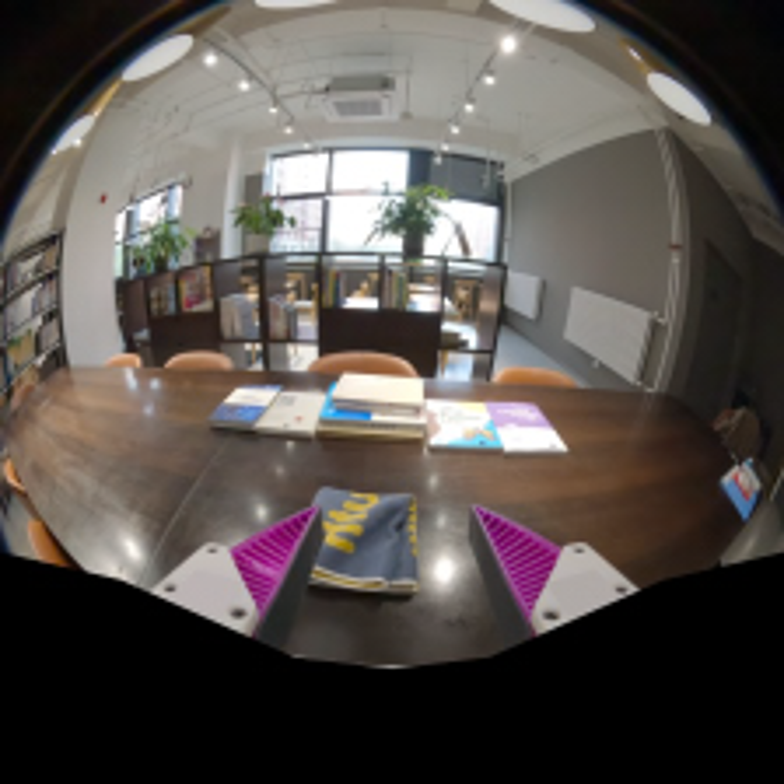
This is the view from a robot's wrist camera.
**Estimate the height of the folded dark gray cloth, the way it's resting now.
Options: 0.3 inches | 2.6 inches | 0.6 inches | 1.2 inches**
2.6 inches

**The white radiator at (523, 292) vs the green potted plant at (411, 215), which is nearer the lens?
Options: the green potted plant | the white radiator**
the green potted plant

